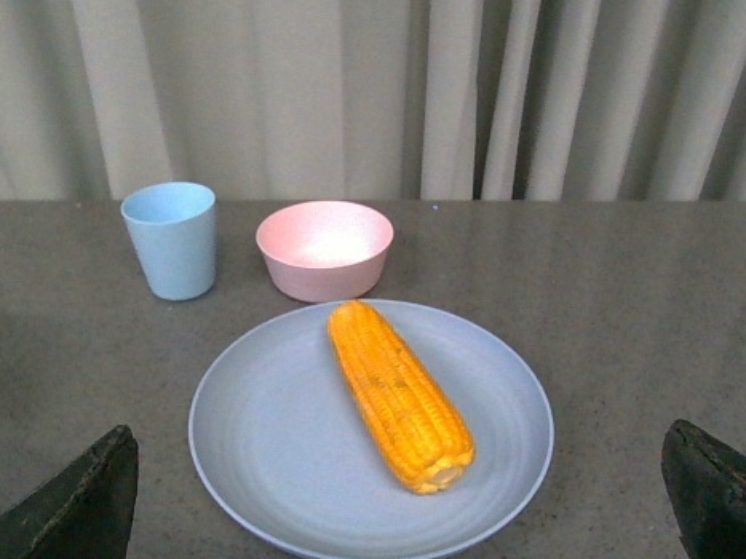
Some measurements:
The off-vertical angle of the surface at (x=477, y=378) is 68°.
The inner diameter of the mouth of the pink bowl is 11 centimeters.
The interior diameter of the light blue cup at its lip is 7 centimeters.
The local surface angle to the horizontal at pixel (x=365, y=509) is 2°.
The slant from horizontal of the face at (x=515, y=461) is 29°.
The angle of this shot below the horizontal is 32°.
